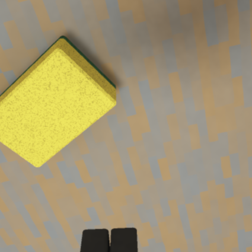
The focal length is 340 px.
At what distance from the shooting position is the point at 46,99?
0.279 metres

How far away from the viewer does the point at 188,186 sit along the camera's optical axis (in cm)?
38.1

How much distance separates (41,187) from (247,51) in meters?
0.249

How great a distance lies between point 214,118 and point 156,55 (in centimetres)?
8.8

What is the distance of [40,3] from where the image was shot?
10.63 inches

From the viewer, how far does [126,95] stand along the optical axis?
0.317 meters

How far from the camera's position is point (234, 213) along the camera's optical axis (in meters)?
0.407

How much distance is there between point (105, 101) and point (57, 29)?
0.228ft

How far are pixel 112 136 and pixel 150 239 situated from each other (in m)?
0.164

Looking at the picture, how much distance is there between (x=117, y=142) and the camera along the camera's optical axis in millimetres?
345

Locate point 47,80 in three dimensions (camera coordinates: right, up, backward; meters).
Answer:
(-0.061, 0.036, -0.270)

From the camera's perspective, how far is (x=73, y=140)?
13.45 inches

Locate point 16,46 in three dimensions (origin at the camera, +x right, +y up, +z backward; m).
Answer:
(-0.091, 0.066, -0.288)

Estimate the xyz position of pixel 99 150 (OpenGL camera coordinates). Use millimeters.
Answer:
(-26, -25, -350)

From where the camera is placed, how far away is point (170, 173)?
1.212 feet

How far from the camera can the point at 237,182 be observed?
380mm
